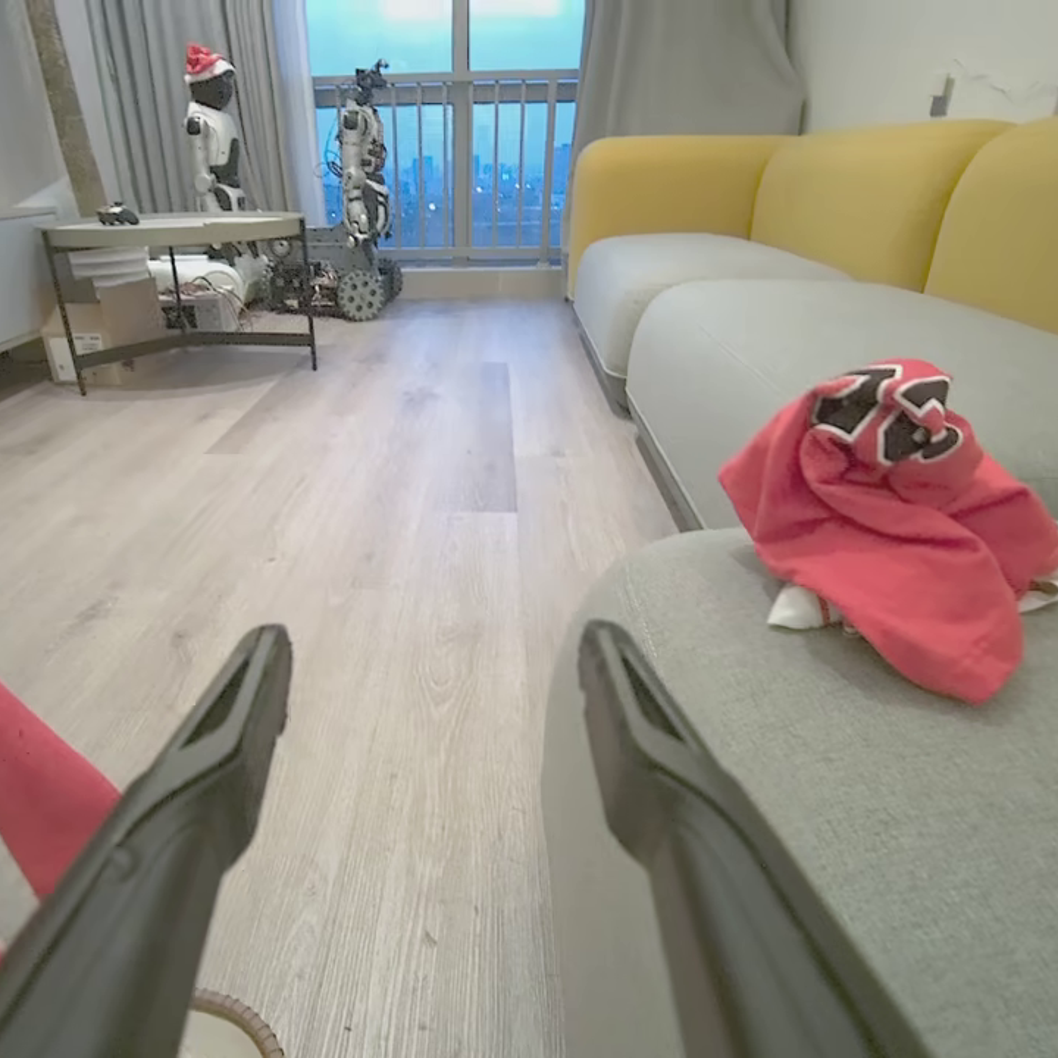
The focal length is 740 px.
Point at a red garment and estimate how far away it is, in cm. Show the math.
Position in the image: (891, 519)
Edge pixels: (802, 396), (1009, 677)
Apparent size = √((1009 − 802)² + (677 − 396)²) = 349 px
True size ≈ 16.4 cm
Distance = focal length × true size ÷ apparent size = 740 × 16.4 ÷ 349 = 34.8 cm
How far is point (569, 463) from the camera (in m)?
1.64
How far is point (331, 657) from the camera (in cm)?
101.0
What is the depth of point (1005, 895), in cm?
25.8
